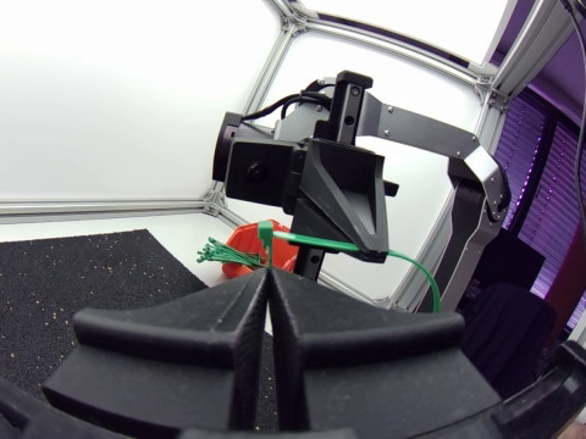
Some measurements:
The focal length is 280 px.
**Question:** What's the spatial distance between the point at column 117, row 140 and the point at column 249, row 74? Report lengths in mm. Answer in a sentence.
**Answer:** Taking depth into account, the point at column 117, row 140 and the point at column 249, row 74 are 493 mm apart.

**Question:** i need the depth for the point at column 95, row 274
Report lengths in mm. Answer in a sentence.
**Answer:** Looking through the camera, the point at column 95, row 274 is about 386 mm away.

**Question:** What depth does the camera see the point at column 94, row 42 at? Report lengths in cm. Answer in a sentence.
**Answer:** The camera sees the point at column 94, row 42 at a depth of 35.5 cm.

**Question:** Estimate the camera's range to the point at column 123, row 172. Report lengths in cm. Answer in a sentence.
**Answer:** Relative to the camera, the point at column 123, row 172 sits at a depth of 61.2 cm.

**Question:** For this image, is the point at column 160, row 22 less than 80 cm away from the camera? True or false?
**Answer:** True.

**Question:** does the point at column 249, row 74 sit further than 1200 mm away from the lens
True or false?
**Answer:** False.

